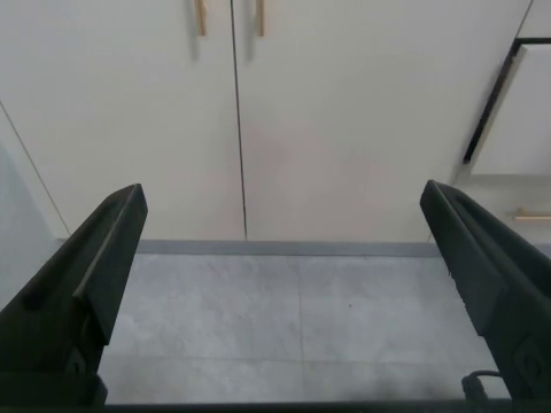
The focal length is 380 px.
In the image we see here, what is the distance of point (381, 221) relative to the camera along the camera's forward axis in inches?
32.23

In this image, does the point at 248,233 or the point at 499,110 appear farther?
the point at 248,233

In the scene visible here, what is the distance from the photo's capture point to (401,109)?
2.069 ft

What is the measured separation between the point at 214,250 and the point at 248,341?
26.3 centimetres

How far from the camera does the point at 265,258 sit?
97.0cm

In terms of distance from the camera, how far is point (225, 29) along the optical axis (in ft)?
1.75

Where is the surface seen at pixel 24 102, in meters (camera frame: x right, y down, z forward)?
(-0.417, -0.173, 0.598)

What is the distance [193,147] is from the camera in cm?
67.2

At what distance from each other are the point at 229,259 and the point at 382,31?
0.64 metres

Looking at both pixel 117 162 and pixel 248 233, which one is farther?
pixel 248 233

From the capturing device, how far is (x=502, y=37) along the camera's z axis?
0.55 m

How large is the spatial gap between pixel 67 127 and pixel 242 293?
51.3cm

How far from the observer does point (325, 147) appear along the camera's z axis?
0.68m

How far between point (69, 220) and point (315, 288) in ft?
1.89

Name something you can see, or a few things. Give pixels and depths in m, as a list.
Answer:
- cabinet doors [235,103]: 0.615 m
- grey floor [282,321]: 0.833 m

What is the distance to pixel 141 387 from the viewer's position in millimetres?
709

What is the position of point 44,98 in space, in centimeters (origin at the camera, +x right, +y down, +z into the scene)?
(-38.0, -17.8, 59.3)
